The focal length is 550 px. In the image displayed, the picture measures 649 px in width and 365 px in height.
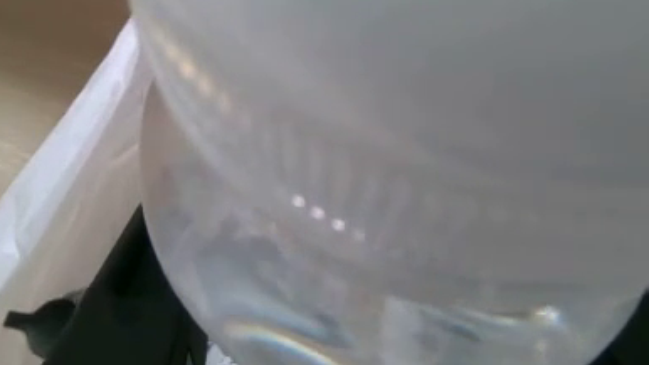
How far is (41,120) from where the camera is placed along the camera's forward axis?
20.45 inches

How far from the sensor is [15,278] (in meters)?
0.316

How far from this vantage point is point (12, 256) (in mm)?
312

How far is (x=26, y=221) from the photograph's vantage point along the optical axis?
31.6 centimetres

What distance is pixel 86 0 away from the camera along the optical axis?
593 mm

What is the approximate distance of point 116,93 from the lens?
340mm

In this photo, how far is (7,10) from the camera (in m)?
0.599

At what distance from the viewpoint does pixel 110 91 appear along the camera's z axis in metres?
0.339
